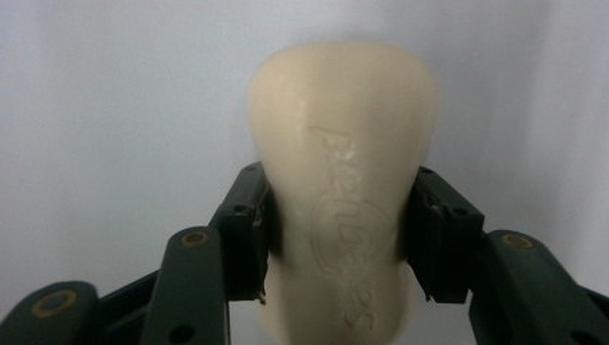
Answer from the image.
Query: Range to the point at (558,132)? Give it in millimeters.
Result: The camera is 110 mm from the point at (558,132).
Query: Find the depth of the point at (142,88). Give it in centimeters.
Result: Estimated at 10.7 cm.
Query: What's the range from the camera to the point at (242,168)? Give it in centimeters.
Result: 11.2 cm or so.
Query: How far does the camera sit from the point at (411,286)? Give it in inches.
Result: About 3.4 in from the camera.
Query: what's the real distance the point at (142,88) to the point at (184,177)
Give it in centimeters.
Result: It comes to 3.4 cm.
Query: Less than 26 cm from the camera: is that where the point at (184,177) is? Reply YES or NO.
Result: YES.
